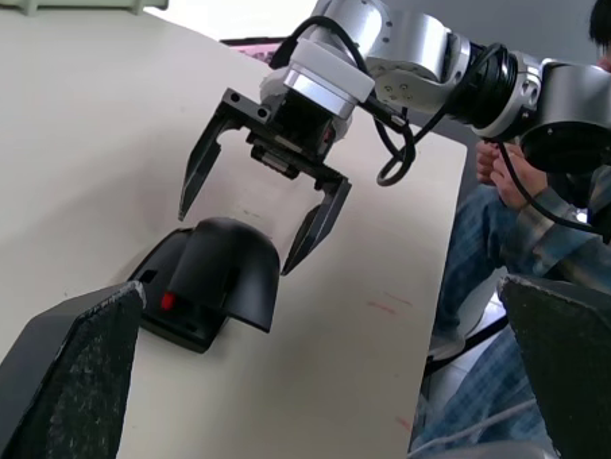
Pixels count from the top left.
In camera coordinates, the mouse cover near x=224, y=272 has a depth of 27.9 centimetres.
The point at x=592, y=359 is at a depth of 7.7 centimetres.
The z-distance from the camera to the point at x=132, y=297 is 9.3 centimetres.
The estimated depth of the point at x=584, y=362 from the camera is 7.9 centimetres.
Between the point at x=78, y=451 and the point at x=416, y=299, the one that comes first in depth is the point at x=78, y=451.
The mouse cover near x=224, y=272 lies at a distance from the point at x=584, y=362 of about 21.7 centimetres.
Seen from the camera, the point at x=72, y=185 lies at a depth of 35.5 centimetres.
